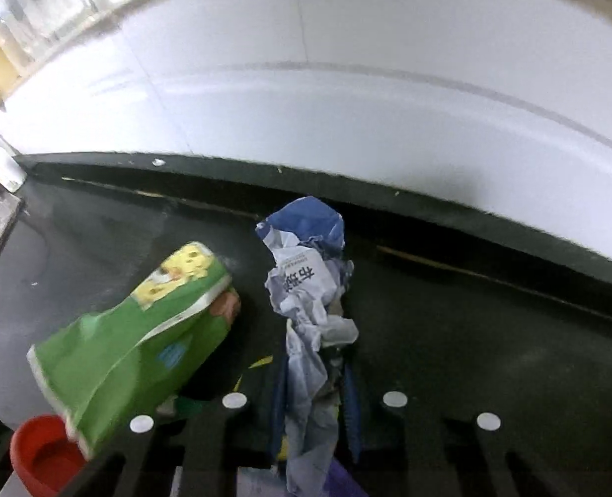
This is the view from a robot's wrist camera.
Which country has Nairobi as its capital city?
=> Kenya
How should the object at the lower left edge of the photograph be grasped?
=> Gently, by its rim
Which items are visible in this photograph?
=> Visible are several pieces of packaging, a red object, a dark countertop, a pale wall and parts of a gripper.
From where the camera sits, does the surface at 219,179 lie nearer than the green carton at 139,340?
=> no
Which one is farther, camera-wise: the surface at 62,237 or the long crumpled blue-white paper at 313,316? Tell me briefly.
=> I think the surface at 62,237.
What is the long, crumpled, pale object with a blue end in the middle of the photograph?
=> It appears to be a crumpled piece of printed paper or wrapping.
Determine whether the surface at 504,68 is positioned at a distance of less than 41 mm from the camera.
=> no
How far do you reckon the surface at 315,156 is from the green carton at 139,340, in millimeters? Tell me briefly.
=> About 140 mm apart.
